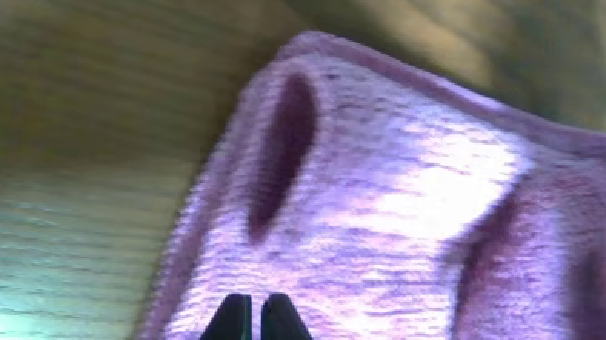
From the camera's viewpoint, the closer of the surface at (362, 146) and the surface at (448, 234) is the surface at (362, 146).
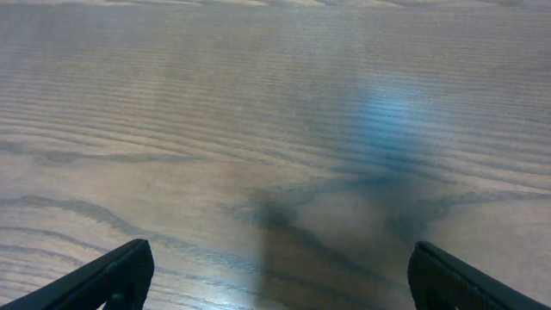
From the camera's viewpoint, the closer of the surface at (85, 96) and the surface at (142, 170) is the surface at (142, 170).
